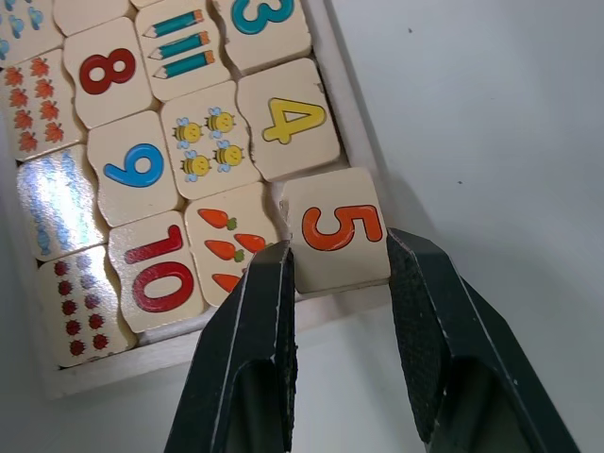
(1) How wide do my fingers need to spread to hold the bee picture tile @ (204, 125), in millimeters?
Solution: roughly 27 mm
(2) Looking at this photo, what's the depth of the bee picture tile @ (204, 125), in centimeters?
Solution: roughly 12.2 cm
